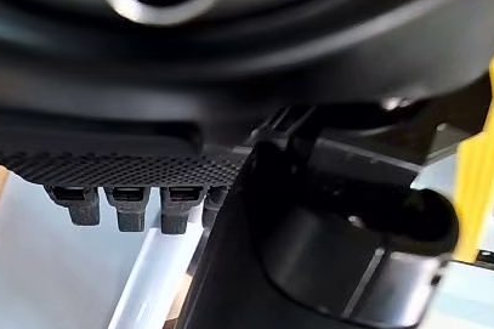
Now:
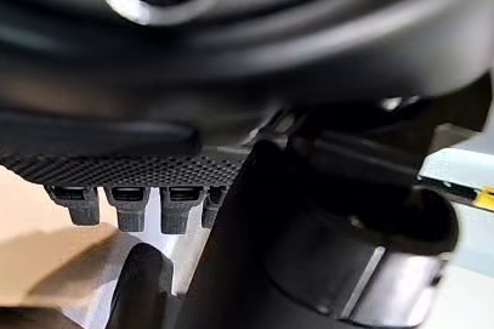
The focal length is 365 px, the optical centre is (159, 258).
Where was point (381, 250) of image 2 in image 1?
on the gripper
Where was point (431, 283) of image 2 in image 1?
on the gripper
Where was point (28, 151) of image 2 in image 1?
on the gripper
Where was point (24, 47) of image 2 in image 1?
on the gripper
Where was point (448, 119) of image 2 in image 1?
on the gripper
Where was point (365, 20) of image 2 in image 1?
on the gripper
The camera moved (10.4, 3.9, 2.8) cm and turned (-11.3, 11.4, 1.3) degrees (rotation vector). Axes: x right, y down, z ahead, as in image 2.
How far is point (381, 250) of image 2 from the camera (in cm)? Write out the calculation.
Same point in image 1: it moves with the camera, so can't triangulate
Depth by eye: about 4.6 cm
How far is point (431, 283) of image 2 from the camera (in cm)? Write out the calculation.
Same point in image 1: it moves with the camera, so can't triangulate
Depth by eye: about 5.0 cm
